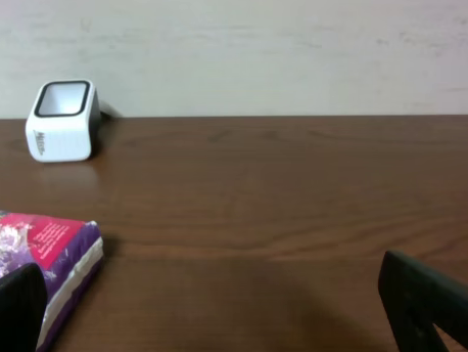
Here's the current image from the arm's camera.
Q: Advance the TCP 70 centimeters along its approach direction: would it remain short of the white barcode scanner? Yes or no?
A: no
Q: Does the white barcode scanner lie on the left-hand or right-hand side of the gripper?
A: From what I can see, left.
